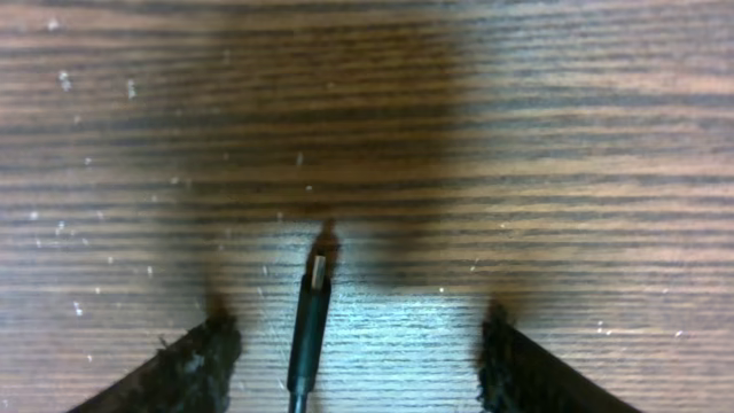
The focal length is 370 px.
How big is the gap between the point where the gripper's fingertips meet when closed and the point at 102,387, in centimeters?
7.7

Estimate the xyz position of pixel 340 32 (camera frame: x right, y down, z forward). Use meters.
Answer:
(-0.004, -0.032, 0.069)

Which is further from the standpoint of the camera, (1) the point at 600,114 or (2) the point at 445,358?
(2) the point at 445,358

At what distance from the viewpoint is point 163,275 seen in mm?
90

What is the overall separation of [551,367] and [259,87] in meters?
0.08

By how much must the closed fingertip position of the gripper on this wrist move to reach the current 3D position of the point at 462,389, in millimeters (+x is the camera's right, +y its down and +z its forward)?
(28, 17, 9)

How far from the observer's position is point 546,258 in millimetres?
87

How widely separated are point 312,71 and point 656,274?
0.09 meters

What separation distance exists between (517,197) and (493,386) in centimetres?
4.8

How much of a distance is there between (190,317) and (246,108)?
0.06 m

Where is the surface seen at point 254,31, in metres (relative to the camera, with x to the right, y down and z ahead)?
(-0.021, -0.032, 0.069)

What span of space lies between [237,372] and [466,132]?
0.285ft

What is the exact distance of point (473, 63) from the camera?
71 millimetres

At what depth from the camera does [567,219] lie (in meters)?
0.08

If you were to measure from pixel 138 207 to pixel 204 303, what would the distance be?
0.03 meters

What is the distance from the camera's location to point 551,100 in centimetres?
7.3

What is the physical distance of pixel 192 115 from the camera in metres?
0.07

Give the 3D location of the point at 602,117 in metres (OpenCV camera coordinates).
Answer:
(0.048, -0.017, 0.074)

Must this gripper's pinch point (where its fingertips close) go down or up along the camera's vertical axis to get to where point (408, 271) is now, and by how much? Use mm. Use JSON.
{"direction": "up", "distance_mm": 19}

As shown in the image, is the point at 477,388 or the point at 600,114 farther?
the point at 477,388

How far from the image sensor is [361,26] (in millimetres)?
69

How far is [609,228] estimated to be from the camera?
0.08 meters

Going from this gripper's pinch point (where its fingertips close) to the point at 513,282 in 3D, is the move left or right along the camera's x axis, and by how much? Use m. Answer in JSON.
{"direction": "right", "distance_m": 0.036}

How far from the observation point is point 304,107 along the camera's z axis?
0.07 m
